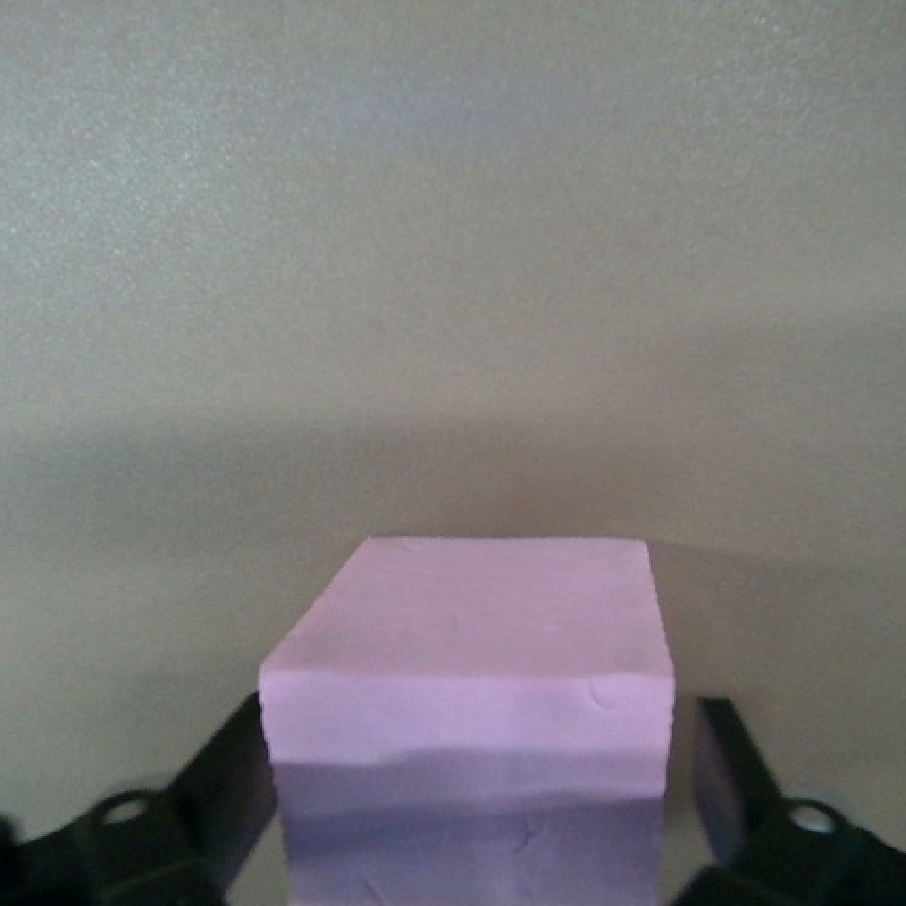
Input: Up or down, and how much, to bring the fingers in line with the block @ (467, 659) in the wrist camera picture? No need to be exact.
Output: 4 cm up.
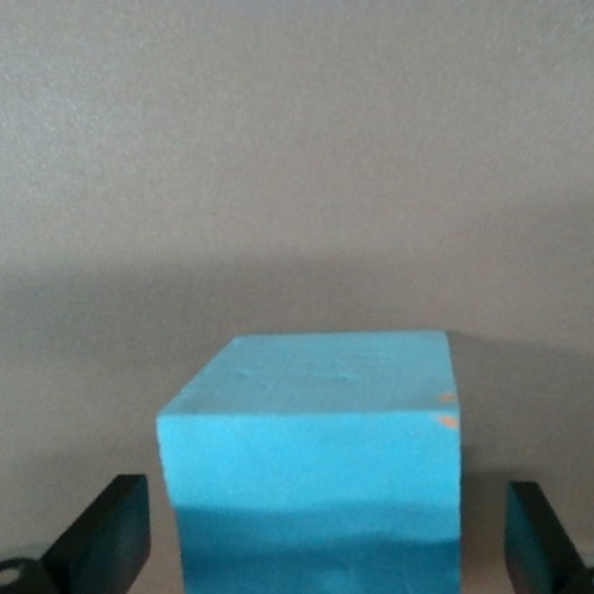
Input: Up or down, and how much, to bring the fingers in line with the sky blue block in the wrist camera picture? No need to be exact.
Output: 2 cm up.
